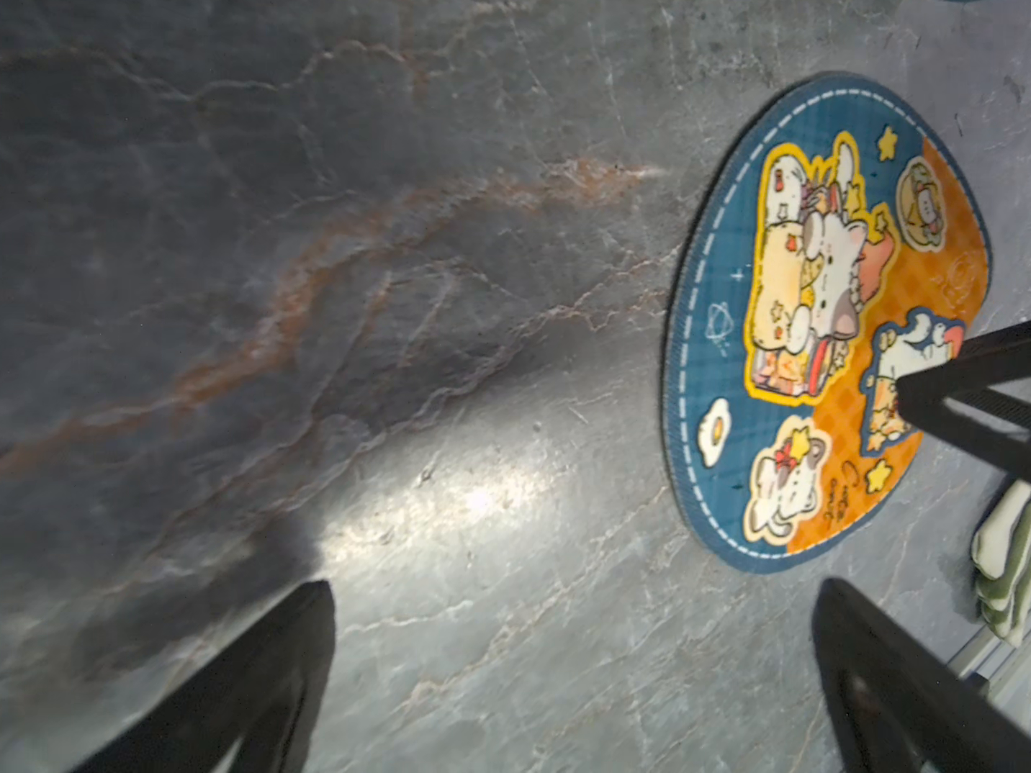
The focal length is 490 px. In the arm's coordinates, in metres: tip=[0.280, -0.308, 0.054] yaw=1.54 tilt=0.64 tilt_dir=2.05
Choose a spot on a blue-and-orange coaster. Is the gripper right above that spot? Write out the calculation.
Blue-and-orange coaster: at (831, 291)
Spot straight below the gripper: (481, 523)
Error right in the picture ~ 0.136 m
Error up in the picture ~ 0.049 m
Picture right, in the arm's axes = (cos(yaw), sin(yaw)) = (cos(1.54), sin(1.54)) = (0.031, 1.000)
Picture up, in the arm's axes = (-sin(yaw), cos(yaw)) = (-1.000, 0.031)
Move = error right * picture right + error up * picture up = 0.136 * (0.031, 1.000) + 0.049 * (-1.000, 0.031) = (-0.045, 0.138) m
Target = tip + move = (0.280, -0.308) + (-0.045, 0.138) = (0.235, -0.170) m
Distance to move = sqrt((-0.045)**2 + 0.138**2) = 0.145 m
Lined up (within 0.02 m)? 0.145 >= 0.02, so no
